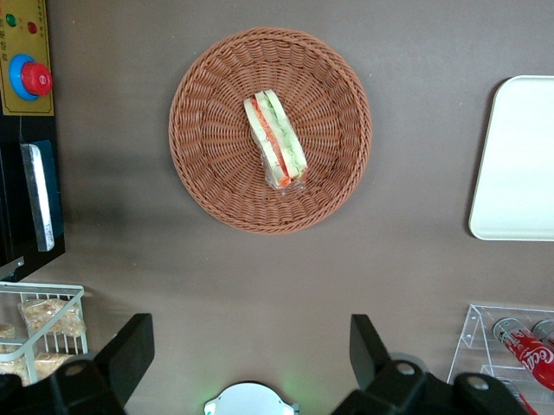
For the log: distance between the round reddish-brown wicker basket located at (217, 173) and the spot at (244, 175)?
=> 4.4 centimeters.
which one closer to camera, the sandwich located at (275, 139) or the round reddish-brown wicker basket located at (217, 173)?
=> The sandwich.
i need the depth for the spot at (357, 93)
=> 46.4 centimeters.
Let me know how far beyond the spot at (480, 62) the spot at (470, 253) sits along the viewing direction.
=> 9.7 centimeters.
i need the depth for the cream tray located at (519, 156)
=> 53.9 centimeters.
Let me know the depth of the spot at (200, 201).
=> 51.9 centimeters.
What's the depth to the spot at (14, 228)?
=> 44.7 centimeters.
